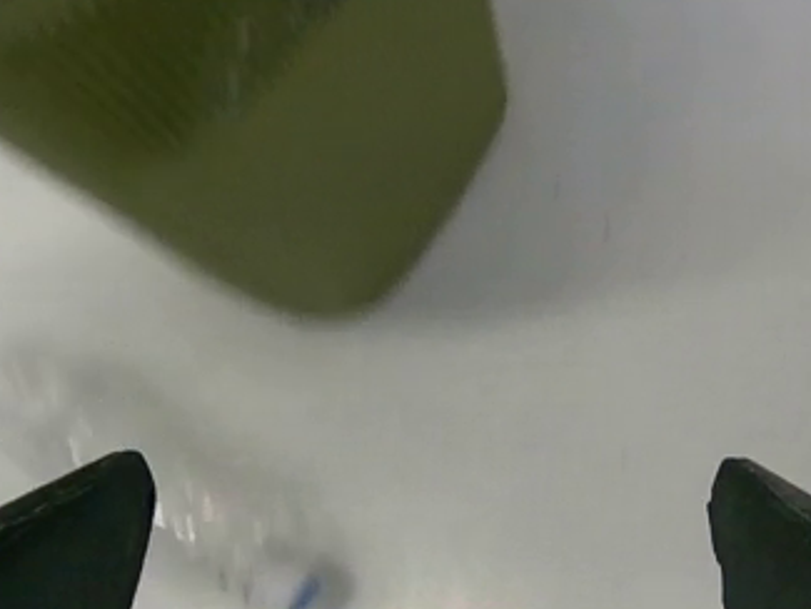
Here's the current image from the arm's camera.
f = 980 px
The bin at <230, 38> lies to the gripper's left.
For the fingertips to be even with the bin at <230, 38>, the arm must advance 0.192 meters.
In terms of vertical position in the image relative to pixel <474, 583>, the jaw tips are further up.
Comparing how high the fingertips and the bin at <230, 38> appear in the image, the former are lower.
